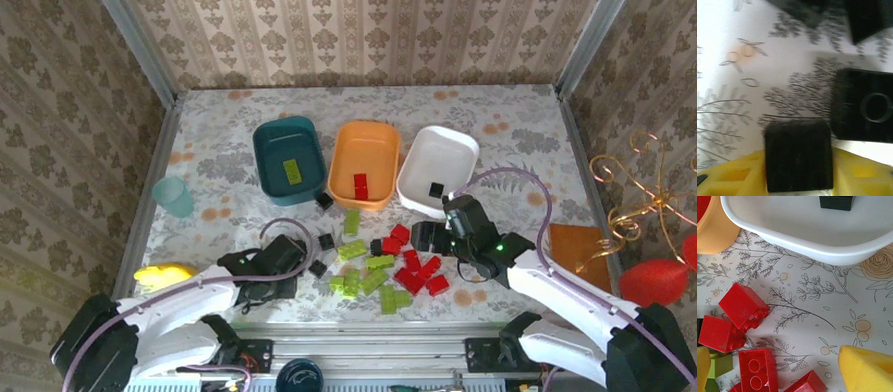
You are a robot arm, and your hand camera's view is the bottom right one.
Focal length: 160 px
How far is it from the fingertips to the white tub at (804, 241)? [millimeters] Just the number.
78
